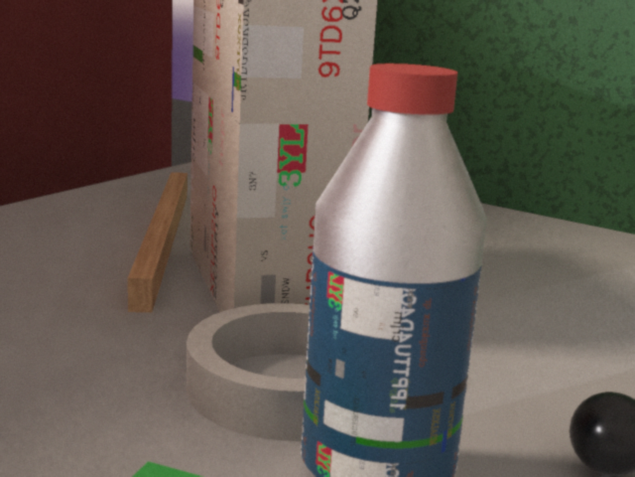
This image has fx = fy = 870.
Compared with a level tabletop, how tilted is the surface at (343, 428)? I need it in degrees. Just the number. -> 90
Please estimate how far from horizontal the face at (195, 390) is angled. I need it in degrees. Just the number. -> 90
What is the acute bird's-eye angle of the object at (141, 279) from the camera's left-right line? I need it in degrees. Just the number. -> 86
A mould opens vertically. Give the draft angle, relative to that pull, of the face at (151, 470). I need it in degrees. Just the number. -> 90
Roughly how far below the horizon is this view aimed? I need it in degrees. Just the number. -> 18
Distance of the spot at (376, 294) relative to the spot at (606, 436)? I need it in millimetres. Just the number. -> 128
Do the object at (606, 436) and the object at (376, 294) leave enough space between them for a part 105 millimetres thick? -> No
